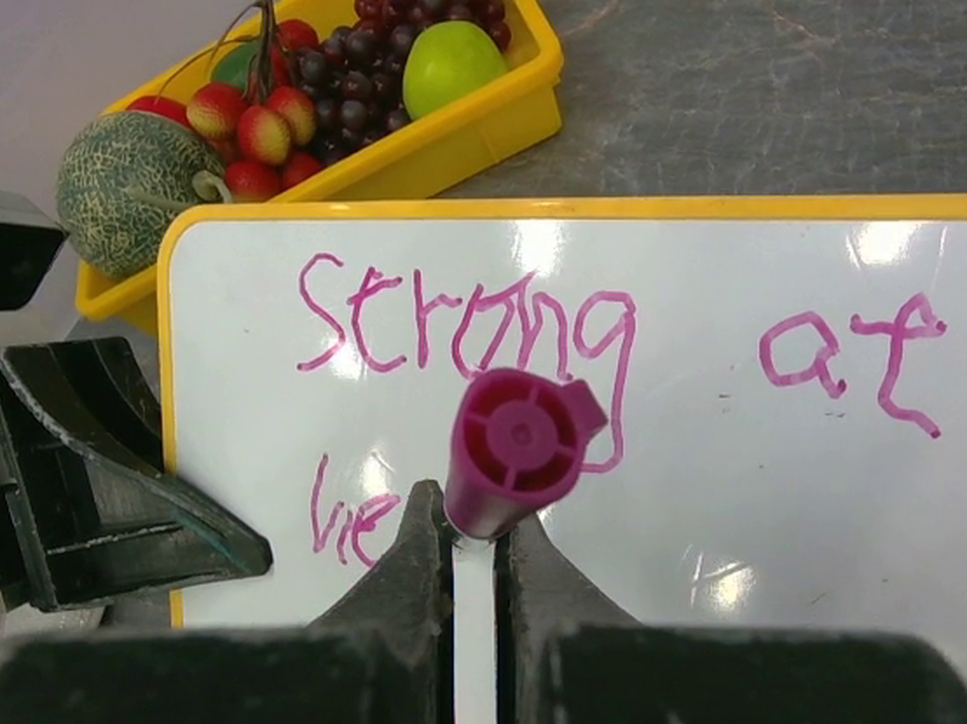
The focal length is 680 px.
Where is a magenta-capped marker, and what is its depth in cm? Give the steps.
Position in the image: (522, 428)
Edges: (451, 447), (580, 468)
Apparent size = sqrt((580 - 451)^2 + (468 - 447)^2) = 131 px
Real size: about 1.3 cm
Distance = focal length * real size / apparent size = 680 * 1.3 / 131 = 6.7 cm
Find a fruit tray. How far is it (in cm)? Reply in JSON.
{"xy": [508, 114], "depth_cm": 43.0}
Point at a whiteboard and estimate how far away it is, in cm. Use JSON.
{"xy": [822, 388], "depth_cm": 16.7}
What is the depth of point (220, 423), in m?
0.257
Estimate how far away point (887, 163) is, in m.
0.362
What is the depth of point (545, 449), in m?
0.070
